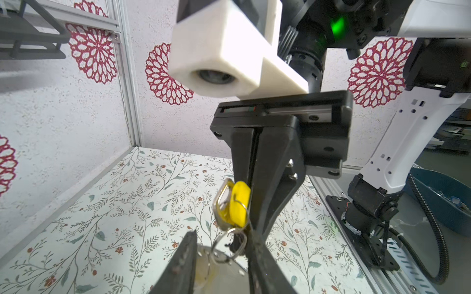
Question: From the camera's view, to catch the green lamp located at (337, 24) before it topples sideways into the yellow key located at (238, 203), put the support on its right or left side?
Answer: left

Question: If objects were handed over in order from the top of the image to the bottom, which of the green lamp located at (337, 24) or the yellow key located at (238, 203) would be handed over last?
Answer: the yellow key

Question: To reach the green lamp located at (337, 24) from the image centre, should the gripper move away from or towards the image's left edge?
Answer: away from

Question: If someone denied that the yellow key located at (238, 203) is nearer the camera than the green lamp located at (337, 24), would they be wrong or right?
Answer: wrong

